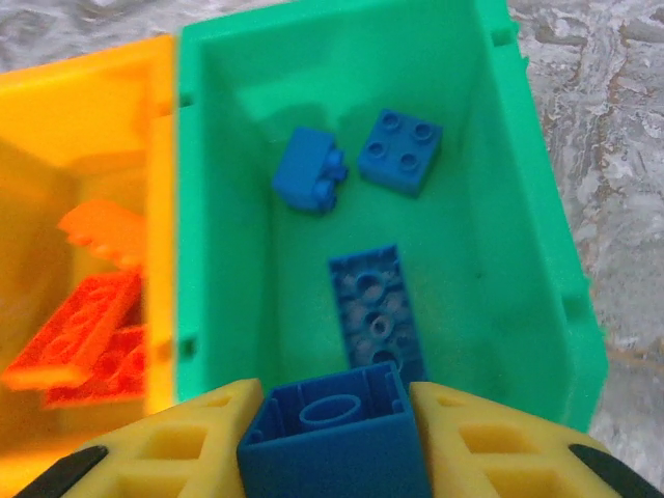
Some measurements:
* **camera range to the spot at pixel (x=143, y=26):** 26.9cm
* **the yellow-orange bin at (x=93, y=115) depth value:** 18.4cm
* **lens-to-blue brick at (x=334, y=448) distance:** 6.9cm
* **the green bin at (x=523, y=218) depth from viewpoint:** 12.2cm
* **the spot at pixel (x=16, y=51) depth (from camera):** 28.7cm
